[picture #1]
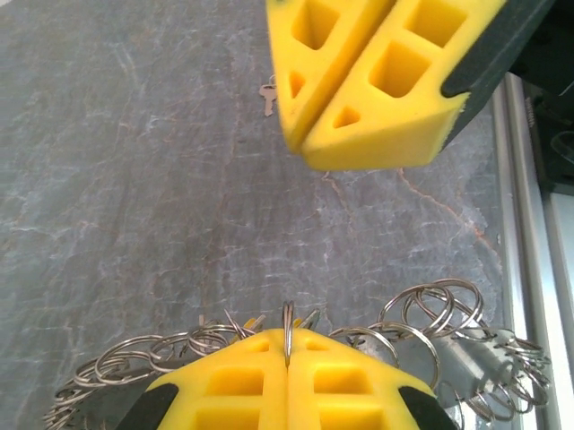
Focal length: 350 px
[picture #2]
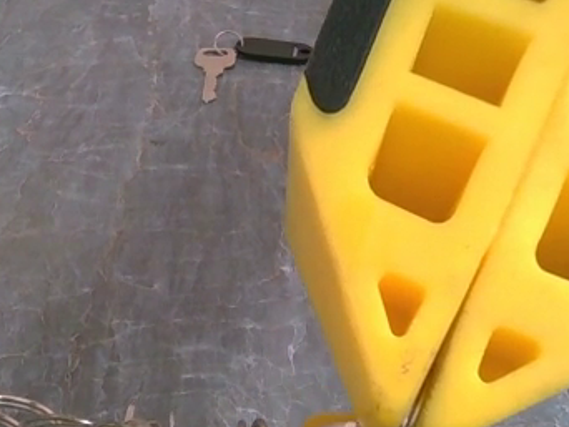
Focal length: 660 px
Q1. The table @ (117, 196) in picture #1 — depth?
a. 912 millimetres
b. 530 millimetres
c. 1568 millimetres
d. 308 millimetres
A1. d

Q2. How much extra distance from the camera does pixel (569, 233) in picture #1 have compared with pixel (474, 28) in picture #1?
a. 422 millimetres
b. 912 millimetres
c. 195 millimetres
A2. c

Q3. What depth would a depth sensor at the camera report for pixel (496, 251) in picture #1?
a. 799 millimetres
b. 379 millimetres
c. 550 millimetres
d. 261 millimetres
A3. d

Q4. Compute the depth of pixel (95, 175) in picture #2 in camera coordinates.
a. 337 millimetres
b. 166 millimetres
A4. a

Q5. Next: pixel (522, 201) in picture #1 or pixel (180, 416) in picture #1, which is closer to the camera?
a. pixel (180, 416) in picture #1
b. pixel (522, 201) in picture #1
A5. a

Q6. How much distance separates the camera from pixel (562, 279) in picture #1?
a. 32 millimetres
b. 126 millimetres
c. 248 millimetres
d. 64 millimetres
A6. c

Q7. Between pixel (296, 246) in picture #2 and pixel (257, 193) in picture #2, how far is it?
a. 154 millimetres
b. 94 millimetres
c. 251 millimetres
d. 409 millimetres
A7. c

